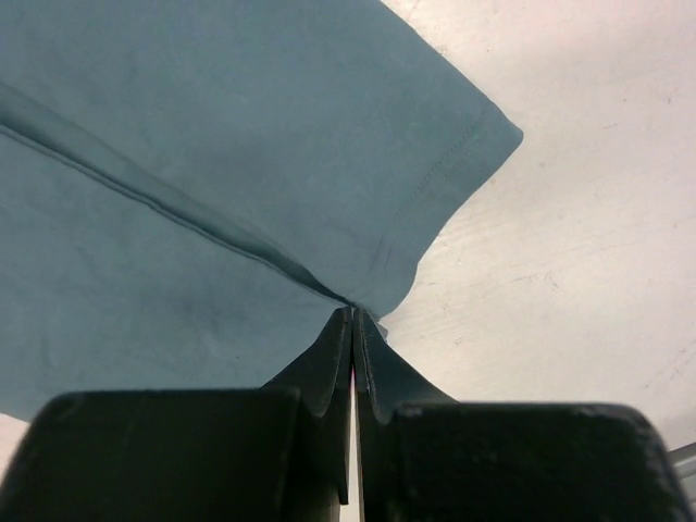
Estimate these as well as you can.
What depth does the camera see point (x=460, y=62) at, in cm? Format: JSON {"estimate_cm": 19.5}
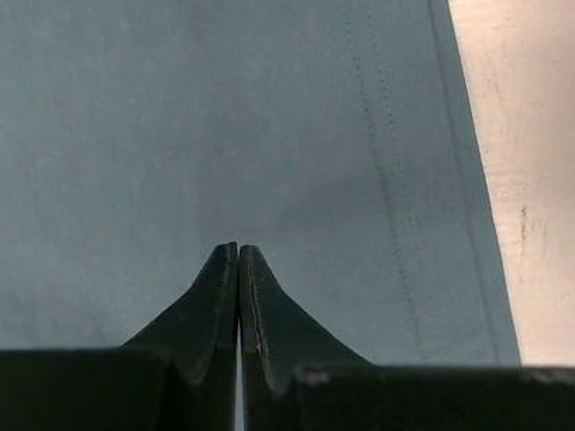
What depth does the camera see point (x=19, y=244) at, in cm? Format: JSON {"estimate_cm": 18.9}
